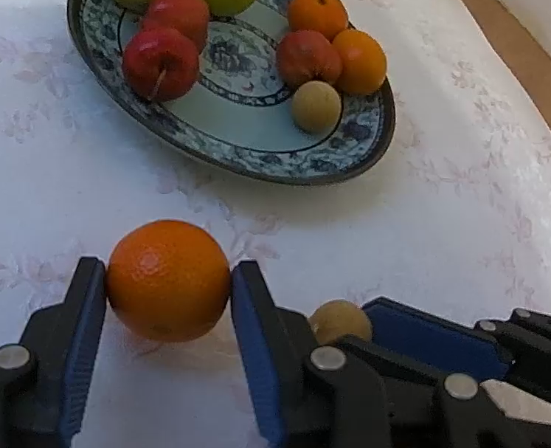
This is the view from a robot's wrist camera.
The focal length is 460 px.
Tell me the distance from the viewpoint to the surface at (539, 274). Report lengths in cm. A rough figure will do.
=> 26 cm
Tell me the distance from the viewpoint to the surface at (351, 142). Report lengths in cm. A rough figure will do.
=> 22 cm
Tell me the distance from the viewpoint to the surface at (131, 187). Report lengths in cm. A rough figure will do.
=> 16 cm
